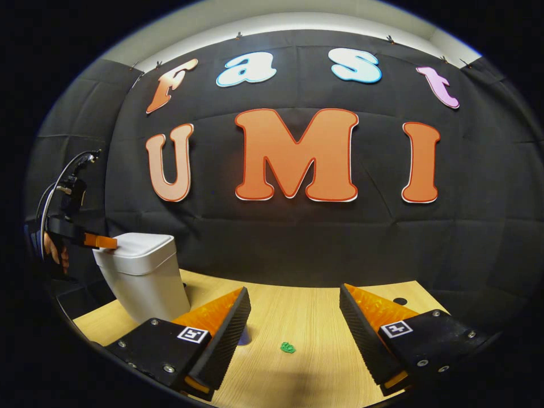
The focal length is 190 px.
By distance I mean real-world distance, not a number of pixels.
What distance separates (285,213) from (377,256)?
0.358 m

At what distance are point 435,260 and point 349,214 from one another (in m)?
0.463

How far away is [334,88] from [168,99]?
67.9 cm

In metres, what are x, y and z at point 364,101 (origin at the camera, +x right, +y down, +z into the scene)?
(0.265, -0.350, 0.405)

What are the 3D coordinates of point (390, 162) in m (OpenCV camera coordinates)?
(0.334, -0.140, 0.427)

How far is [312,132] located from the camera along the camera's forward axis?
45.5 centimetres

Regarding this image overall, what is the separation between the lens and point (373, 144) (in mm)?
428

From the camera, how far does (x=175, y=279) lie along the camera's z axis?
419 mm

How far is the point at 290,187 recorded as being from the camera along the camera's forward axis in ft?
1.664

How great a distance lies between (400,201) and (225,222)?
57.1 cm

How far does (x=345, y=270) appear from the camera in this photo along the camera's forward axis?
554mm

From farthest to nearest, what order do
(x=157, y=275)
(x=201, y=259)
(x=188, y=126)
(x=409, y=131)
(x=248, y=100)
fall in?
(x=201, y=259)
(x=188, y=126)
(x=248, y=100)
(x=409, y=131)
(x=157, y=275)

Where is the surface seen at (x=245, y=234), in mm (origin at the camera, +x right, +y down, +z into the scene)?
(-89, 114, 592)

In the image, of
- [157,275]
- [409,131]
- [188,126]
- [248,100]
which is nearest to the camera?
[157,275]

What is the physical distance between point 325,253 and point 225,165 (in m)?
0.450

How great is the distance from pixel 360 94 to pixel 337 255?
592 mm

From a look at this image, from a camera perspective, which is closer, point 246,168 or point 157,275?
point 157,275

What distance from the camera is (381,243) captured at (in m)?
0.497

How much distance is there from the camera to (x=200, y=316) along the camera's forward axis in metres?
0.092

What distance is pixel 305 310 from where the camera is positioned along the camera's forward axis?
0.476 meters

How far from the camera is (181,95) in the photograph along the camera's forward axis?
55.2 cm

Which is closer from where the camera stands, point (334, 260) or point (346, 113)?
point (346, 113)
